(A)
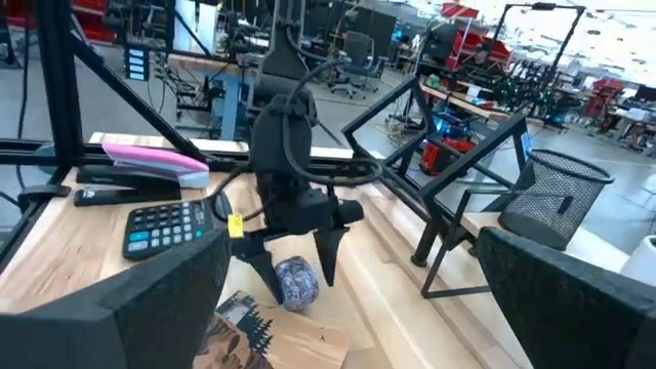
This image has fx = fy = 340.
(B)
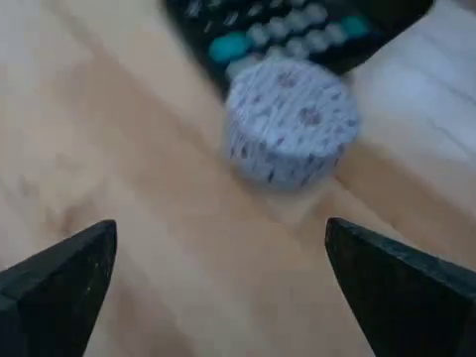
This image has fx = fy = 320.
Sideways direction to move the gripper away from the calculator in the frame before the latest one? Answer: Right
